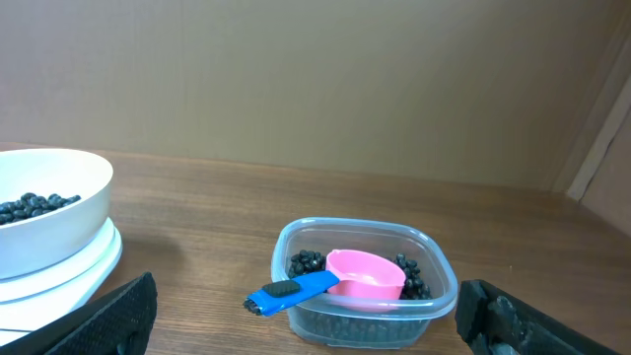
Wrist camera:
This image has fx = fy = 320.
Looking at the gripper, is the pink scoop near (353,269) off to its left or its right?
Right.
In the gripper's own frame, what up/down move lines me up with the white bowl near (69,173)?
Down by 7.7 cm.
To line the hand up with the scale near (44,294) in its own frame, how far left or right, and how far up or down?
Left by 23.5 cm and down by 13.7 cm.
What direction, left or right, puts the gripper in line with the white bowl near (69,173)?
Left.
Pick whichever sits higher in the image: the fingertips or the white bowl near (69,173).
The white bowl near (69,173).
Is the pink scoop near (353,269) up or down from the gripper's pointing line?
Down.
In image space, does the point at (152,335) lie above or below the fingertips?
Below.
